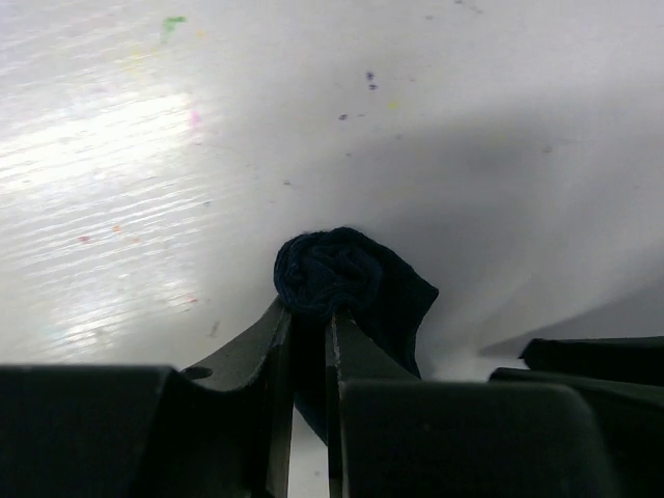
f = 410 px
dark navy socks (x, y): (334,272)
